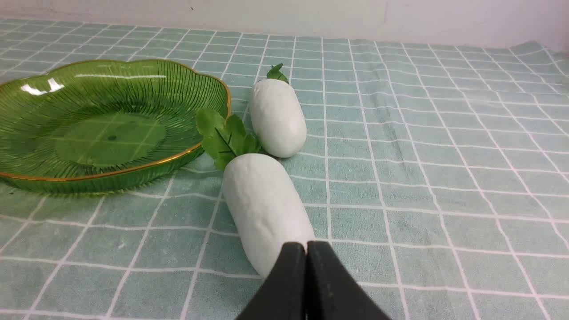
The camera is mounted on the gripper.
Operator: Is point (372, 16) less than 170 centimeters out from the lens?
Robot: yes
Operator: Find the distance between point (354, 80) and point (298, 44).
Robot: 17.7 centimeters
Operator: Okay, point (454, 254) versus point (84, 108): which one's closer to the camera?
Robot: point (454, 254)
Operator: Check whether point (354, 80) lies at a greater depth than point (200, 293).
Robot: yes
